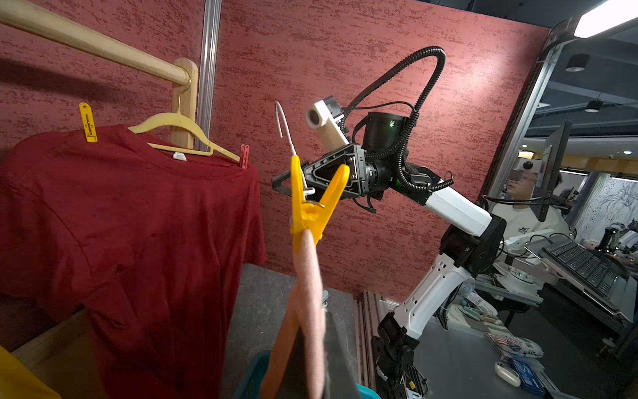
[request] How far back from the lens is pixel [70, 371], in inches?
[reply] 16.8in
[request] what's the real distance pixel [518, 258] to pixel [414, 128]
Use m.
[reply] 0.514m
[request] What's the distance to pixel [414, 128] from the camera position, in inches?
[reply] 29.3in
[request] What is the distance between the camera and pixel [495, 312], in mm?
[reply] 960mm
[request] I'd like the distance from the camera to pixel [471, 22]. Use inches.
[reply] 26.1in
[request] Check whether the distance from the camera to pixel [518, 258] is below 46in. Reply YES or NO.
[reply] YES
